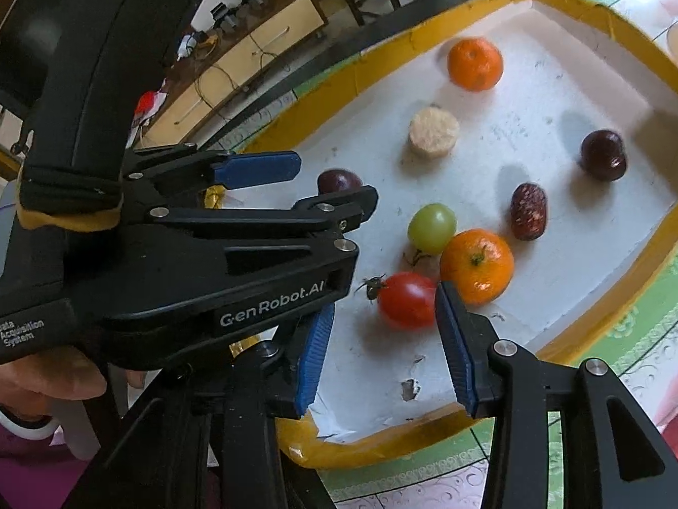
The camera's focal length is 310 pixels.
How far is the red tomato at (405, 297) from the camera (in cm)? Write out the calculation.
True size: about 2.8 cm
Edge pixels: (404, 330), (407, 271)
Size in pixels = sqrt((407 - 404)^2 + (330 - 271)^2) = 59 px
Depth = focal length * true size / size in pixels = 310 * 2.8 / 59 = 14.7 cm
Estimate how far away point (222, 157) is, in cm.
14.9
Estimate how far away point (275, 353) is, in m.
0.074
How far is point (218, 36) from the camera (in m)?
1.395
